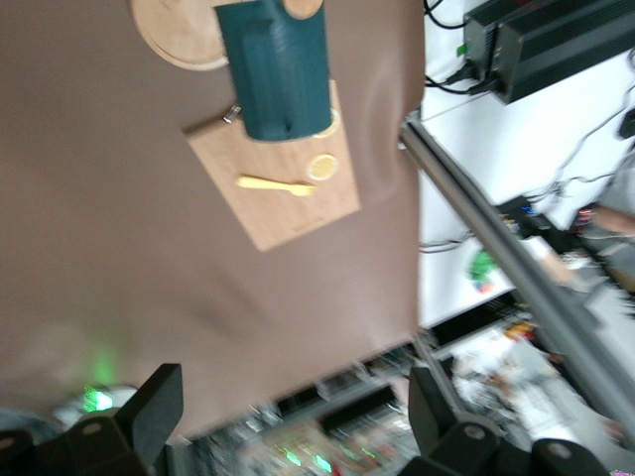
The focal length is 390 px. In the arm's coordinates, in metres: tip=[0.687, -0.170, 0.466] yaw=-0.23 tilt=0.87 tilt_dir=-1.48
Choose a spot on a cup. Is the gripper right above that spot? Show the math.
Cup: pixel (276, 69)
Where the gripper would land: (160, 0)
Offset right in the picture ≈ 0.056 m
Offset up in the picture ≈ 0.036 m (measured parallel to the ground, though from here the point appears below the landing spot)
Picture right, in the arm's axes = (cos(yaw), sin(yaw)) = (cos(-0.23), sin(-0.23)) = (0.974, -0.228)
Picture up, in the arm's axes = (-sin(yaw), cos(yaw)) = (0.228, 0.974)
Move = offset right * picture right + offset up * picture up = 0.056 * (0.974, -0.228) + 0.036 * (0.228, 0.974) = (0.063, 0.022) m
Goal = tip + move = (0.687, -0.170) + (0.063, 0.022) = (0.750, -0.148) m
Distance to move = sqrt(0.063^2 + 0.022^2) = 0.067 m
Lined up (within 0.02 m)? 0.067 >= 0.02, so no
